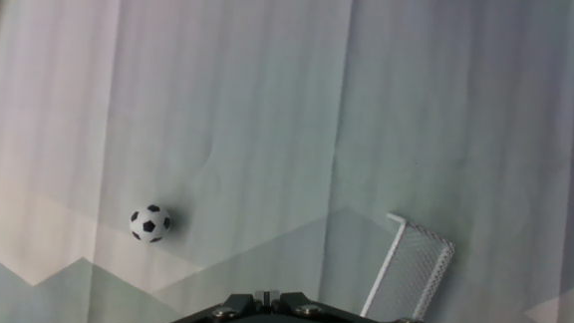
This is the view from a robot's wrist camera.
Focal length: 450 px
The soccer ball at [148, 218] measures 3.5 cm across.
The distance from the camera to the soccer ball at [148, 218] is 39.5 cm.
